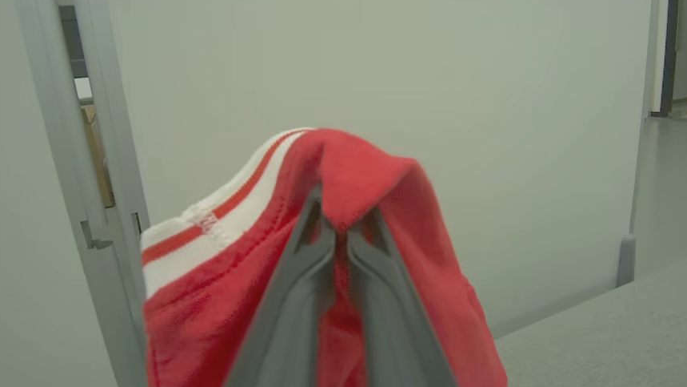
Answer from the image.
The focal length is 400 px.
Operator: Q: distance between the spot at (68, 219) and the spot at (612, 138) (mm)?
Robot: Approximately 945 millimetres.
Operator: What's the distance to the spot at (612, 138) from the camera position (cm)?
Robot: I'd estimate 80.1 centimetres.
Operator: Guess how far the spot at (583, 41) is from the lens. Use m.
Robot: Somewhere near 0.702 metres.
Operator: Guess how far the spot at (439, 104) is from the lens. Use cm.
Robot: About 60.7 centimetres.
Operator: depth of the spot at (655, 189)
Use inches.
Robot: Depth: 80.1 inches.
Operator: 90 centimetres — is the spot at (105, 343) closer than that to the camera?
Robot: Yes
